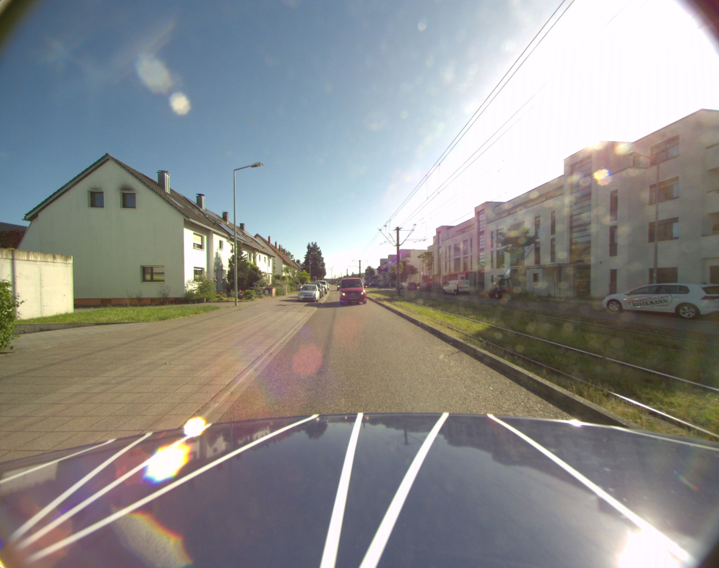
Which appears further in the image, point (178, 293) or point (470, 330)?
point (178, 293)

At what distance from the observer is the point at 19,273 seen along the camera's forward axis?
963cm

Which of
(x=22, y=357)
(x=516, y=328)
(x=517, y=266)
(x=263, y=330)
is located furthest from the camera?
(x=517, y=266)

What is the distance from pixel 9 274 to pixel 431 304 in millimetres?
18362

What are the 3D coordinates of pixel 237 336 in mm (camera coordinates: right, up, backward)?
(-3817, -1523, -7817)

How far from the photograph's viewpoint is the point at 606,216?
2052 centimetres

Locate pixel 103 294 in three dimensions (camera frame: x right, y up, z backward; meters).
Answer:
(-18.81, -0.53, -18.47)

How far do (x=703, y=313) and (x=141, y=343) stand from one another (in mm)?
19299

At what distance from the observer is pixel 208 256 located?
73.6 feet

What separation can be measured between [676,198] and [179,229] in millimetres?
35348

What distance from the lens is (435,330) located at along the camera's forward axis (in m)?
7.98

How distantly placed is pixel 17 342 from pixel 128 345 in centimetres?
175

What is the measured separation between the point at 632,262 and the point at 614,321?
48.8 feet

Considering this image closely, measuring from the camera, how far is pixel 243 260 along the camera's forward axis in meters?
24.8

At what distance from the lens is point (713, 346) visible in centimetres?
602

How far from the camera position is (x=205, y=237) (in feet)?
72.1

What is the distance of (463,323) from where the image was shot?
927 cm

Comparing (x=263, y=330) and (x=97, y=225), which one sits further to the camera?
(x=97, y=225)

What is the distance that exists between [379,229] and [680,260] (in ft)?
73.1

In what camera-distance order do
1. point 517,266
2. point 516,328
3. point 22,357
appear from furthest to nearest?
point 517,266 > point 516,328 > point 22,357

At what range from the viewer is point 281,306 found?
16.5 metres

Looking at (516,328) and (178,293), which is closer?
(516,328)

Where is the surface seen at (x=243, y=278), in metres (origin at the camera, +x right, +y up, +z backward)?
(-11.20, 0.80, -24.11)
